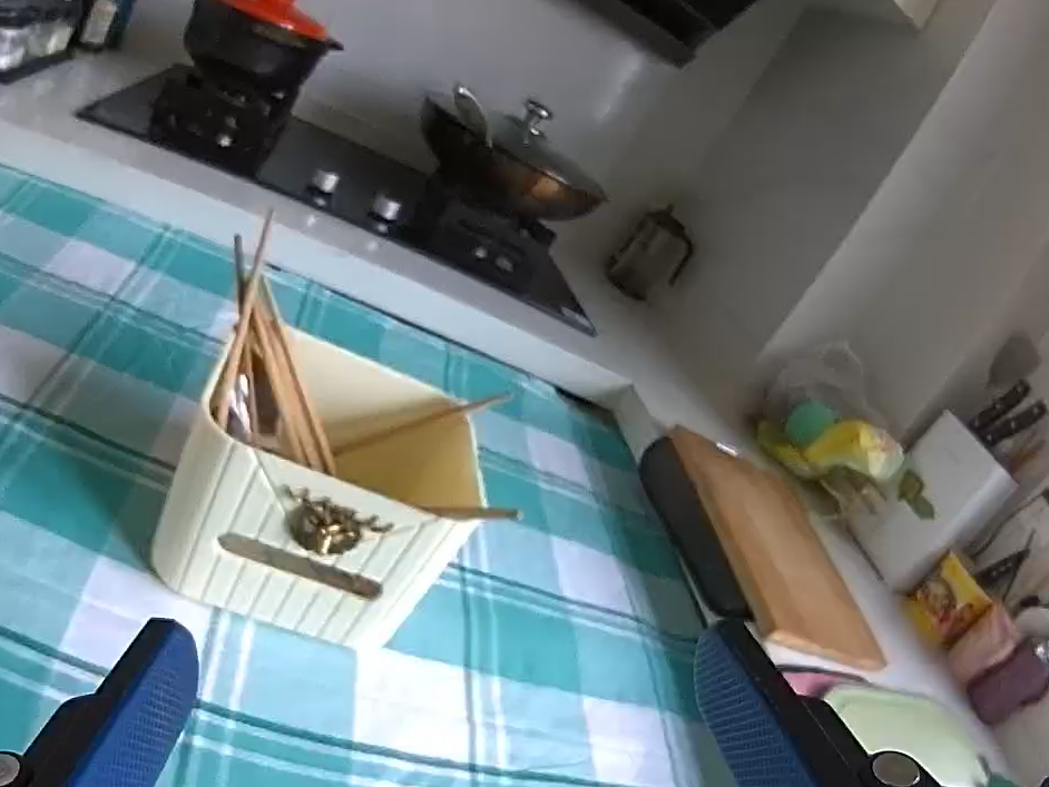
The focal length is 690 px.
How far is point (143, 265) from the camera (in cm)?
62.4
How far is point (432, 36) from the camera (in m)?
1.101
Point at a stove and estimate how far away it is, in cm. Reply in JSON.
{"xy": [242, 131], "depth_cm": 86.9}
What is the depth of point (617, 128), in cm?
123.0
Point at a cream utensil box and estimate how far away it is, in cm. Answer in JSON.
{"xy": [316, 554], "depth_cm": 36.1}
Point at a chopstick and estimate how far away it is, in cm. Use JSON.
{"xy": [452, 409], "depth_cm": 45.1}
